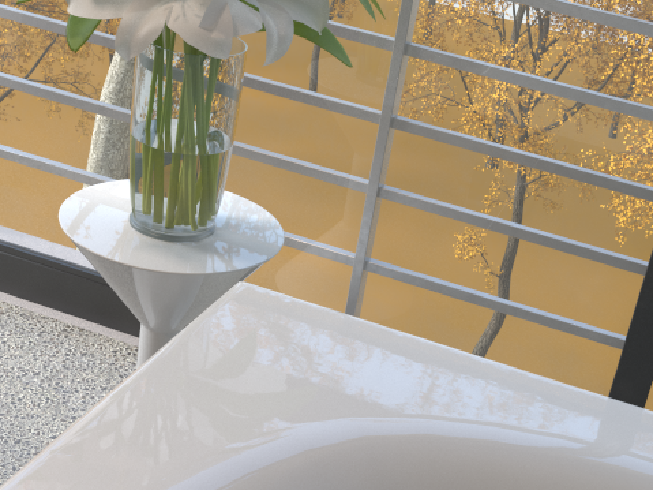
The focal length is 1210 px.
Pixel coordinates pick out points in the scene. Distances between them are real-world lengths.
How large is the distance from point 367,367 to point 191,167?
0.40 m

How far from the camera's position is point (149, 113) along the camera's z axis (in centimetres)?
156

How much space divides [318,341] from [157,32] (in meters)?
0.39

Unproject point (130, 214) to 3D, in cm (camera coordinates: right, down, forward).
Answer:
(-27, -4, 168)

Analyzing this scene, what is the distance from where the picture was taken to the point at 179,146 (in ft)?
5.14

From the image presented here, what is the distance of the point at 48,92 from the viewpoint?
20.8ft

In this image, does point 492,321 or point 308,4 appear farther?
point 492,321

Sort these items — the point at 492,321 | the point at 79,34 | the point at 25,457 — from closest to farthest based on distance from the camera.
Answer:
the point at 79,34
the point at 25,457
the point at 492,321

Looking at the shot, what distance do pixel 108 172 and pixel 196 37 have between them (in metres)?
14.7

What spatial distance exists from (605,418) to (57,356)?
1.21 m

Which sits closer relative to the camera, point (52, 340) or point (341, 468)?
point (341, 468)

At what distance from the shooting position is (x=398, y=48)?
5574 mm

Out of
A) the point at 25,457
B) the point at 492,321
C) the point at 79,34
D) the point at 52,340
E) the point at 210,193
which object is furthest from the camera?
the point at 492,321

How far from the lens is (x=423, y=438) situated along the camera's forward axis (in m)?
1.25

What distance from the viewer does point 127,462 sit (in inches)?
44.5

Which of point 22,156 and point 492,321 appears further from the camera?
point 492,321

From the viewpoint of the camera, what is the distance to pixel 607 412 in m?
1.35

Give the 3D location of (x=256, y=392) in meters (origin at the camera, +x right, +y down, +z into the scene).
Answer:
(-0.07, 0.16, 1.28)

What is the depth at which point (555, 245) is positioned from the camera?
5.05 m

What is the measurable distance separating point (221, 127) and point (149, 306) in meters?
0.27

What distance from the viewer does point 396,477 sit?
1219 millimetres

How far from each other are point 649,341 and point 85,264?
4.58m

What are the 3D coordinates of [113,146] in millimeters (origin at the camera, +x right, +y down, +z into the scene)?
(-2611, -1205, 15191)
